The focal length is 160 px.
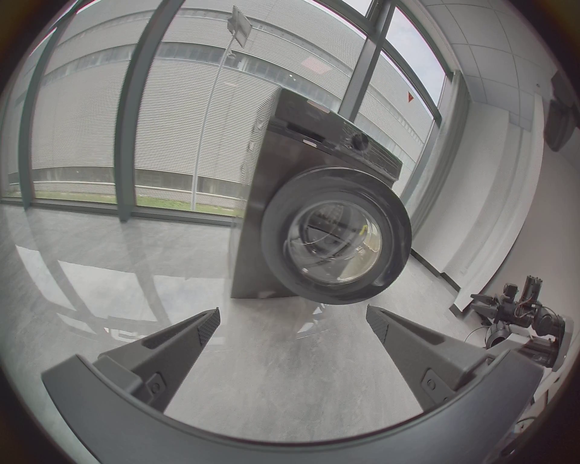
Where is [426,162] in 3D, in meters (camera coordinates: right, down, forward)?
(1.736, -0.877, 1.483)

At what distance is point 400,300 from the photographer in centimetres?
107.4

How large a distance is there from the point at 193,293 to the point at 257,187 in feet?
1.914

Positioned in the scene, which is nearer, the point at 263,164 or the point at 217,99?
the point at 263,164

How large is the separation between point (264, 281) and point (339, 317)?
19.02 inches

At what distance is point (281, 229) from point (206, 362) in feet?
1.821

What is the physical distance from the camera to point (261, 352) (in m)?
0.524

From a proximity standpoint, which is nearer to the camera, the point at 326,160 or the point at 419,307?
the point at 326,160

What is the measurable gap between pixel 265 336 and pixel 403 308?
1108mm

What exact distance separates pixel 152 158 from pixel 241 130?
65.6cm

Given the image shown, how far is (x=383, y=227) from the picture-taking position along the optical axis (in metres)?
0.412

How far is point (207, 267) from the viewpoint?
0.795m

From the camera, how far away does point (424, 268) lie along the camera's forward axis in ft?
6.267

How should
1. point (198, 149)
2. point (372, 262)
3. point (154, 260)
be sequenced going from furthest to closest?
point (198, 149) > point (154, 260) > point (372, 262)

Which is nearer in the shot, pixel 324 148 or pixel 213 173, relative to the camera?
pixel 324 148

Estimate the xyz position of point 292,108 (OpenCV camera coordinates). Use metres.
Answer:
(0.009, -0.310, 0.333)

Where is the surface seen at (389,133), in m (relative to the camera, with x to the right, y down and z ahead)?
(0.976, -0.950, 1.210)

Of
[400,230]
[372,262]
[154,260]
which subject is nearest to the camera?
[400,230]

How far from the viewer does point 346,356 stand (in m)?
0.595

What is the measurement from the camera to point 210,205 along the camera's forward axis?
1.146m

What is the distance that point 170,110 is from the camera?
2.228 ft

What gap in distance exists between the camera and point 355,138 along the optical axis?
0.420 metres

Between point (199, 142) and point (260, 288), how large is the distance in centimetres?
99.4
